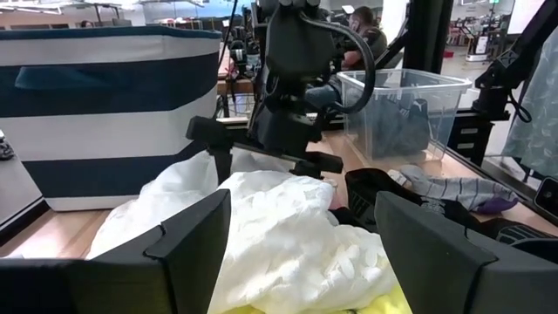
| gripper tip distance to the white cloth @ 288,228 | 11.6cm |
